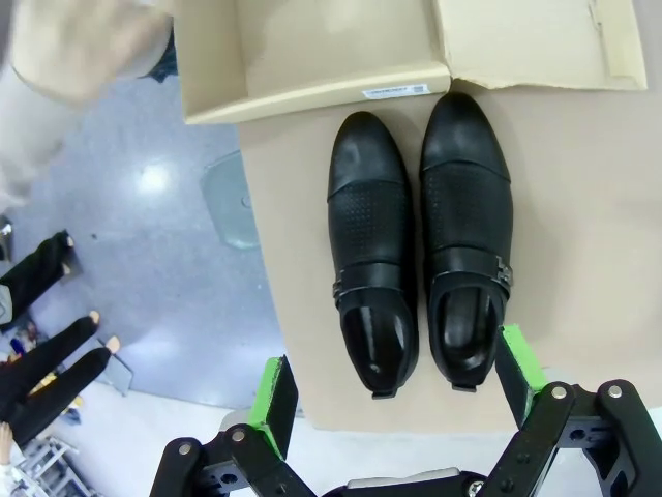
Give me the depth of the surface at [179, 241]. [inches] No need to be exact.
63 in
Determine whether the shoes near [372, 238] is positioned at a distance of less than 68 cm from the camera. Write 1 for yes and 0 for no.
1
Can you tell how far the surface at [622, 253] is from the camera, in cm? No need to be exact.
33 cm
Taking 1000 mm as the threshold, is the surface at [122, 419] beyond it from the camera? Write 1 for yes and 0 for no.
1
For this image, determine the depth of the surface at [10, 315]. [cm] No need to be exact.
142 cm
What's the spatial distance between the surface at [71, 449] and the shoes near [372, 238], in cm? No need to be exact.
452 cm
